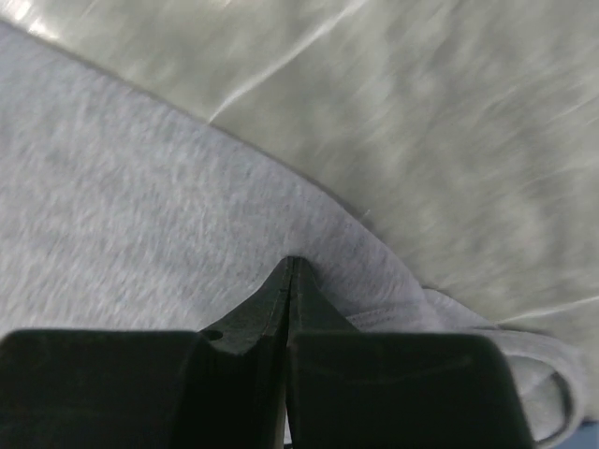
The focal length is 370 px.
Seen from the camera, pixel <424, 174> lies at a depth of 14.4 cm.
Of pixel <211, 395> and pixel <445, 174>, the camera is farther from pixel <445, 174>.
Seen from the camera, pixel <194, 244> lies at a depth of 14.2 cm.
From pixel <445, 174> to pixel <211, 395> it is 12.9 cm.
The segment joining pixel <126, 228> and pixel <424, 174> has a length of 11.5 cm.
